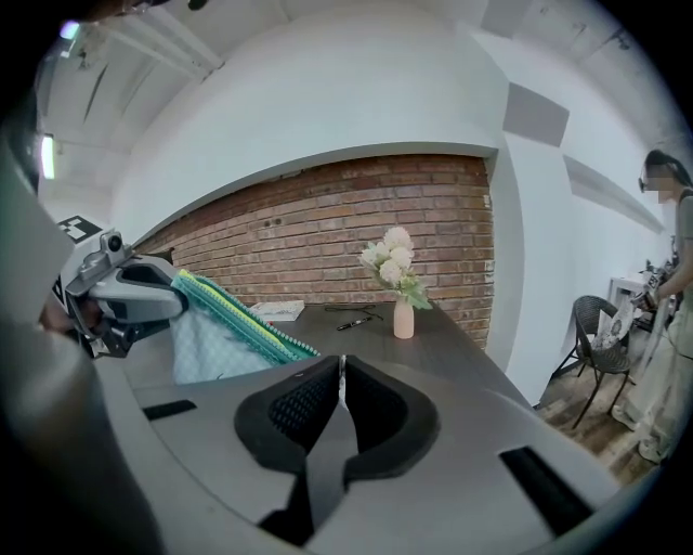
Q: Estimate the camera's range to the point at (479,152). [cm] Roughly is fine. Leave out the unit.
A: 49
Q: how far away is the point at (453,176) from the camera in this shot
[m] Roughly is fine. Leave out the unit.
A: 0.60
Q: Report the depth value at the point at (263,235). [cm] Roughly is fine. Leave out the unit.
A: 82
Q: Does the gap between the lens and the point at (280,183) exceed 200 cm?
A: no
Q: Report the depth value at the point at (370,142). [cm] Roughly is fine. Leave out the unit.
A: 53
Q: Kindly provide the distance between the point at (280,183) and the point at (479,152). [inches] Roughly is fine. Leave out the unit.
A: 38
